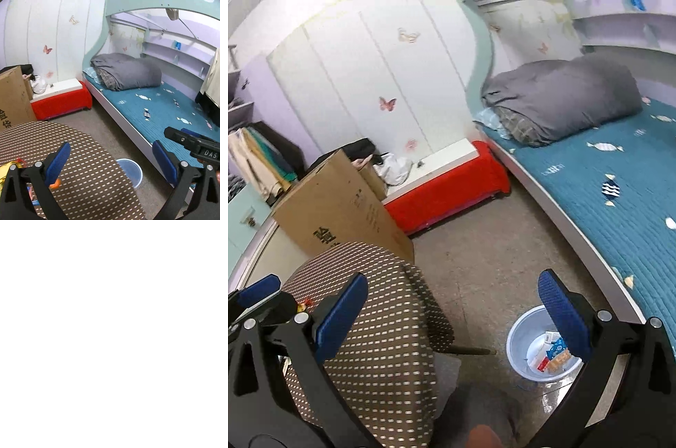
In terms of distance to the camera, between the teal quilted cover at (159, 108) and the brown dotted round table at (83, 169) the larger belongs to the teal quilted cover.
Seen from the camera, of pixel (132, 29) and pixel (133, 95) the further one is pixel (132, 29).
The camera is separated from pixel (84, 161) by 23 cm.
